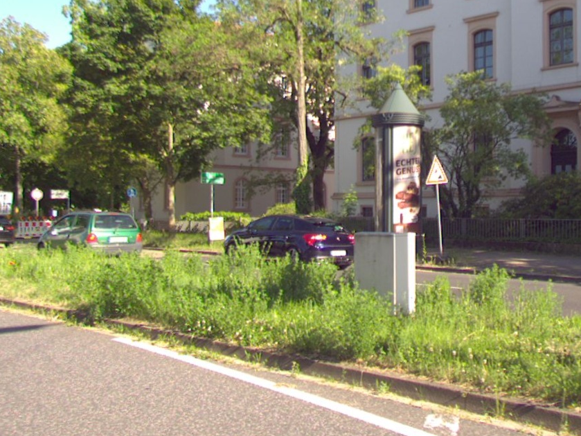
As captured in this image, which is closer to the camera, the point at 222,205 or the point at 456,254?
the point at 456,254

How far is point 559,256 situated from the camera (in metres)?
20.9

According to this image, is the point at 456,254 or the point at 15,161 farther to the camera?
the point at 15,161

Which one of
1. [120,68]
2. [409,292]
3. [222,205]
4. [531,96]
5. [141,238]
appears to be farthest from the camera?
[222,205]

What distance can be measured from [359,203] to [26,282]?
23.8m

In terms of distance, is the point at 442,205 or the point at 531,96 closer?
the point at 442,205

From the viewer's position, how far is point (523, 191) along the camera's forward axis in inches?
926

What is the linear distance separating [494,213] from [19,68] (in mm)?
39479

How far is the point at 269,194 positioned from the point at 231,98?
12.0m

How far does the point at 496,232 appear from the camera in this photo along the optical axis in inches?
914

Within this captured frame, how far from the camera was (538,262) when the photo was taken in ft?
65.3

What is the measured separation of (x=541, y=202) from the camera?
23.8m

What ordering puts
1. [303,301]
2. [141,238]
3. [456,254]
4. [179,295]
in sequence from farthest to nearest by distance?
[456,254], [141,238], [179,295], [303,301]

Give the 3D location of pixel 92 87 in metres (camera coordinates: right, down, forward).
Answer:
(-8.90, -5.82, 32.77)

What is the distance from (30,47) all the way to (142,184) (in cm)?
1517

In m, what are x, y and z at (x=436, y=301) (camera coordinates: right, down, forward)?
(1.72, 0.96, 8.01)

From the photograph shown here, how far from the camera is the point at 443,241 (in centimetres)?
2502

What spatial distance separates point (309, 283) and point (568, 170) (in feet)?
67.6

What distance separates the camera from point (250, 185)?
40751 millimetres

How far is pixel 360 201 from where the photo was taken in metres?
34.7

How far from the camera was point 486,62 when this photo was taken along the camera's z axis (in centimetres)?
2939

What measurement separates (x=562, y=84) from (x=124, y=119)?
18548 mm

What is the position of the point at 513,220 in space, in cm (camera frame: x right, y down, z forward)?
(774, 7, 2317)
